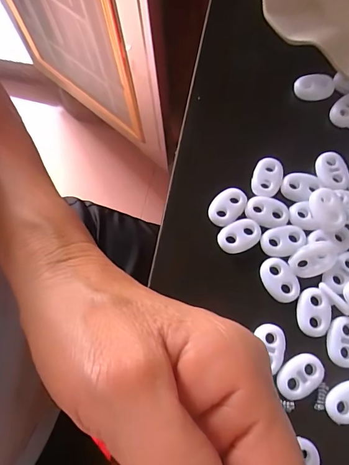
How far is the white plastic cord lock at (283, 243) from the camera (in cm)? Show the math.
Endpoints: (260, 241), (306, 241)
Real span ≈ 2.3 cm
Apparent span = 306 - 260 = 46 px
Focal length ≈ 360 px
Distance from the camera = focal length * real span / apparent span = 360 * 2.3 / 46 = 18.0 cm
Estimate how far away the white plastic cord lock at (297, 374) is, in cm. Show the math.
Endpoints: (280, 393), (320, 361)
Real span ≈ 2.3 cm
Apparent span = sqrt((320 - 280)^2 + (393 - 361)^2) = 51 px
Distance from the camera = focal length * real span / apparent span = 360 * 2.3 / 51 = 16.2 cm
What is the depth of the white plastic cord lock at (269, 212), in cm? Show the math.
Endpoints: (244, 212), (288, 212)
Real span ≈ 2.3 cm
Apparent span = 288 - 244 = 44 px
Distance from the camera = focal length * real span / apparent span = 360 * 2.3 / 44 = 18.8 cm
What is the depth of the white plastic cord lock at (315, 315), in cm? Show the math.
Endpoints: (313, 287), (313, 337)
Real span ≈ 2.4 cm
Apparent span = 337 - 287 = 50 px
Distance from the camera = focal length * real span / apparent span = 360 * 2.4 / 50 = 17.3 cm
